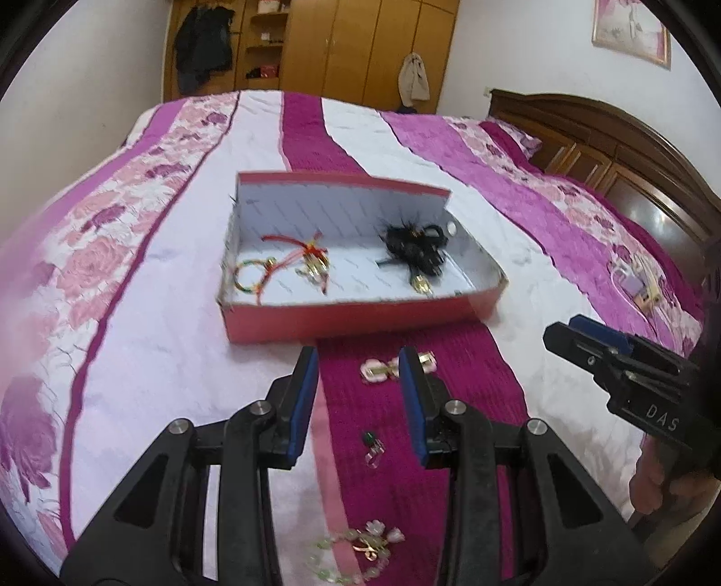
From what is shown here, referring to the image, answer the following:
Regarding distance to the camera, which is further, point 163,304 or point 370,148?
point 370,148

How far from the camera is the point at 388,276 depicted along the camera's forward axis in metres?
0.301

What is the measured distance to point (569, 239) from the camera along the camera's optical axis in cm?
55.1

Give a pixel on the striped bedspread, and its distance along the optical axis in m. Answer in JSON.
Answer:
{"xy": [135, 316], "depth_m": 0.196}

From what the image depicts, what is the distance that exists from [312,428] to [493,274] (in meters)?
0.244

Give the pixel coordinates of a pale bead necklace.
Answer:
(361, 548)

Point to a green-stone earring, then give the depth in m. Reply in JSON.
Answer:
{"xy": [371, 444], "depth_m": 0.160}

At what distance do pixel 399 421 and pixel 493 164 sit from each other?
4.067 feet

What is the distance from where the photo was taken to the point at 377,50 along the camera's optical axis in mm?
1847

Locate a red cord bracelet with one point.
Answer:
[289, 262]

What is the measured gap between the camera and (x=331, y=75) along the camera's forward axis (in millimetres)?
1959

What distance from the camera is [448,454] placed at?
6.2cm

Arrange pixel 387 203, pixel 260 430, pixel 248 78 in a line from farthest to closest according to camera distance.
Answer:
pixel 248 78
pixel 387 203
pixel 260 430

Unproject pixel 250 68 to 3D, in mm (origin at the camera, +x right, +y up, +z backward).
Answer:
(-1081, 2243, -2018)

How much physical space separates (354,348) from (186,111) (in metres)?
1.202

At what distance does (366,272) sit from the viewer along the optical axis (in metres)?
0.301

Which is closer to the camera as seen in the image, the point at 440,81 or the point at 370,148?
the point at 370,148

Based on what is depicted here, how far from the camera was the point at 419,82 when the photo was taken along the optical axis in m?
2.066

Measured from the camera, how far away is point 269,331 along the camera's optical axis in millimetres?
200

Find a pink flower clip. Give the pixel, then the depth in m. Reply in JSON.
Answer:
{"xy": [383, 370], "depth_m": 0.205}

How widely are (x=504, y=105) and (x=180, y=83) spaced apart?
9.973 ft

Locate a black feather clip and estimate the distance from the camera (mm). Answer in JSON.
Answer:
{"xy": [412, 244], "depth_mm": 308}

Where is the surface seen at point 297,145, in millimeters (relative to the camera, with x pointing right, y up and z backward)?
(-167, 406, -707)
